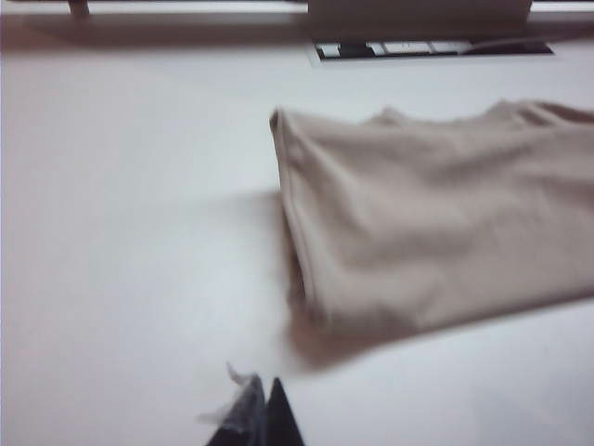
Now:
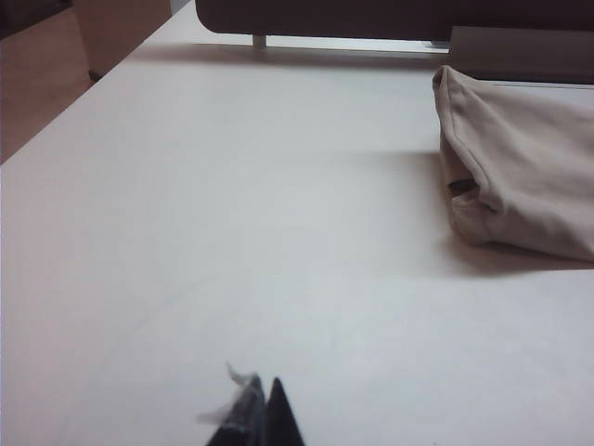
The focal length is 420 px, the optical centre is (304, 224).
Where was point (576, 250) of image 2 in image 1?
[406, 330]
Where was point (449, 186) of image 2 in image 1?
[292, 258]
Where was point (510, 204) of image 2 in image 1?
[336, 314]
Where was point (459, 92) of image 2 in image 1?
[296, 145]
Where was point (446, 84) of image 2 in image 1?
[282, 133]
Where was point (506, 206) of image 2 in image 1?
[332, 318]
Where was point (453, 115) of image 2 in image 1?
[290, 174]
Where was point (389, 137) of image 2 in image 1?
[236, 172]
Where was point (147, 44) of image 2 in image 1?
out of view
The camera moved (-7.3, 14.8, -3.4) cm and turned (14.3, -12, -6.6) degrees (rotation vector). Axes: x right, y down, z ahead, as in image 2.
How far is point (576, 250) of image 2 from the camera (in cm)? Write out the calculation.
Same point in image 1: (406, 330)
Lens distortion: small
With the camera's turn undone = (406, 330) rotated by (-14.3, 12, 6.6) degrees = (501, 486)
Disparity in y = 486 - 250 = 236 px
Pixels from centre = 486 - 224 = 262 px
Depth = (focal length * move down - pixels from centre * move ahead) / disparity = (420 * 14.8 - 262 * (-3.4)) / 236 = (6216 - (-890.8)) / 236 = 7106.8 / 236 = 30.1 cm
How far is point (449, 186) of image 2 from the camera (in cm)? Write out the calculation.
Same point in image 1: (292, 258)
Lens distortion: small
With the camera's turn undone = (292, 258) rotated by (-14.3, 12, 6.6) degrees = (372, 373)
Disparity in y = 373 - 186 = 187 px
Pixels from centre = 373 - 224 = 149 px
Depth = (focal length * move down - pixels from centre * move ahead) / disparity = (420 * 14.8 - 149 * (-3.4)) / 187 = (6216 - (-506.6)) / 187 = 6722.6 / 187 = 35.9 cm
